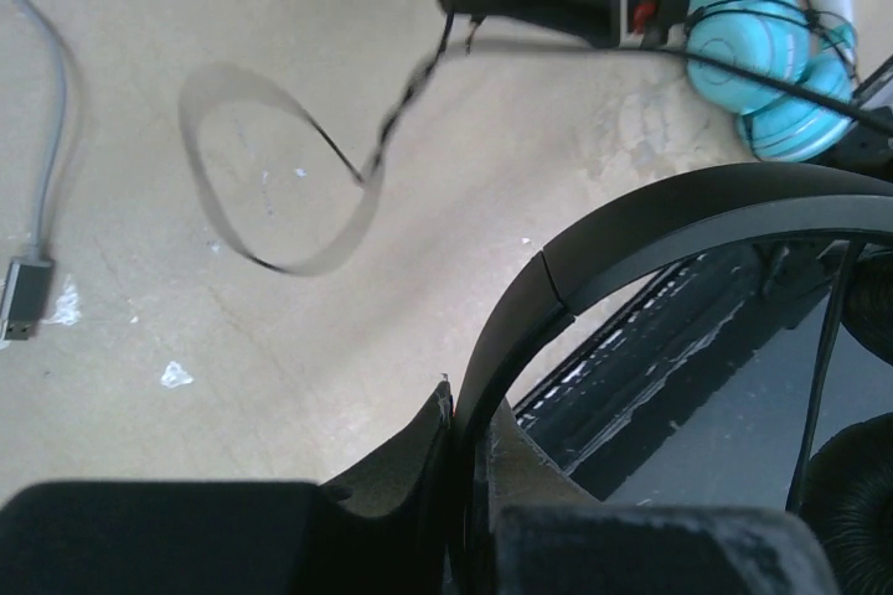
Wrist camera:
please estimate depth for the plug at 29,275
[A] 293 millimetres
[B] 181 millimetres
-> A
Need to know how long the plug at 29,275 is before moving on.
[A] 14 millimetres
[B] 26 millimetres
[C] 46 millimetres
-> C
